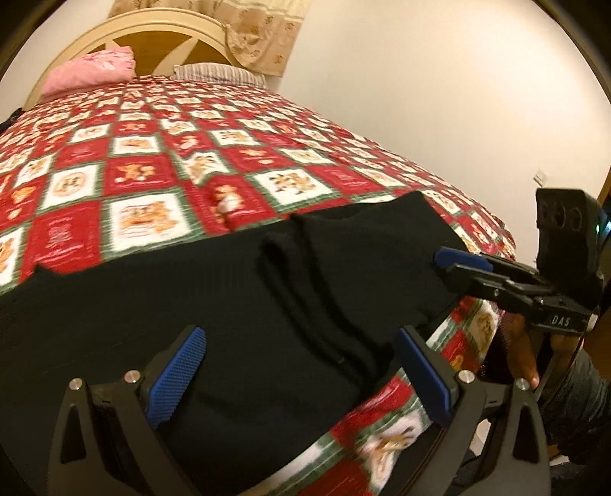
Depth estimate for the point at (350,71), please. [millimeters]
approximately 1462mm

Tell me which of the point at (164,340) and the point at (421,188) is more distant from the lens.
the point at (421,188)

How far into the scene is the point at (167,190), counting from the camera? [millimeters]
approximately 214mm

